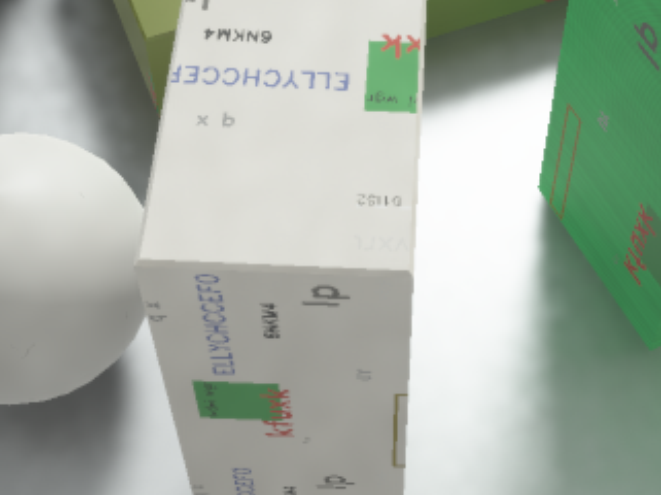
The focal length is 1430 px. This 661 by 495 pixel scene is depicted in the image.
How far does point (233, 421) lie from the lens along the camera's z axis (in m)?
0.25

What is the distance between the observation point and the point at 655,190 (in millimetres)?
341

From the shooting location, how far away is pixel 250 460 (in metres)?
0.27

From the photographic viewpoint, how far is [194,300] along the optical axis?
0.715 feet

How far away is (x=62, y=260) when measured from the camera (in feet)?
1.10

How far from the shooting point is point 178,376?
9.45 inches

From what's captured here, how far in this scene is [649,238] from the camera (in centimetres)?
35.5
